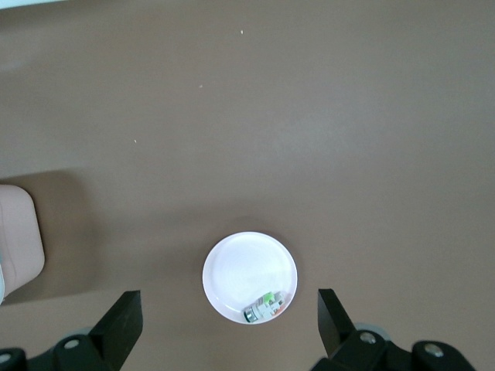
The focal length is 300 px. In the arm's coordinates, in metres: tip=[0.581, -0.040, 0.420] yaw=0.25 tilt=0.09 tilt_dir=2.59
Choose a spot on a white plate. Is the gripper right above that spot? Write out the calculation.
White plate: pixel (248, 266)
Spot straight below the gripper: (255, 205)
Gap right in the image ≈ -0.014 m
Gap up in the image ≈ -0.120 m
Image right, in the arm's axes = (cos(yaw), sin(yaw)) = (cos(0.25), sin(0.25)) = (0.969, 0.247)
Image up, in the arm's axes = (-sin(yaw), cos(yaw)) = (-0.247, 0.969)
Move = gap right * image right + gap up * image up = -0.014 * (0.969, 0.247) + (-0.120) * (-0.247, 0.969) = (0.016, -0.120) m
New position = tip + move = (0.581, -0.040) + (0.016, -0.120) = (0.597, -0.160) m
Length of the move = sqrt(0.016^2 + (-0.120)^2) = 0.121 m
Lined up (within 0.02 m)? 0.121 >= 0.02, so no
